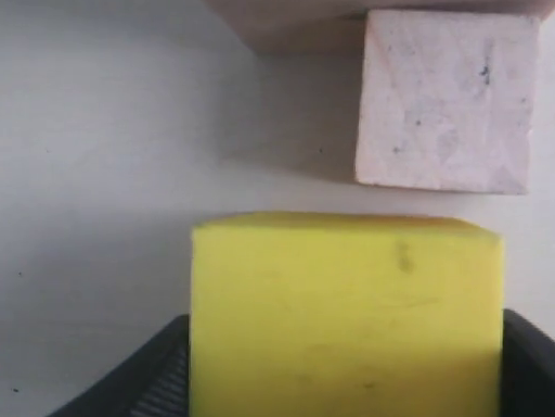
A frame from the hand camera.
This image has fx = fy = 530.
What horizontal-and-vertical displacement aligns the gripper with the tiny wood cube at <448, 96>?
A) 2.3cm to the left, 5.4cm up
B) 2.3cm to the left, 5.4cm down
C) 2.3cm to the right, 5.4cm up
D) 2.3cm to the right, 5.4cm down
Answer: C
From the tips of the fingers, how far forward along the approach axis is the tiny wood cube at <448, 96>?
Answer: 2.1cm
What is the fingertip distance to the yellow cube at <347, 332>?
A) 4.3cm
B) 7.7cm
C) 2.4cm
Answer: C
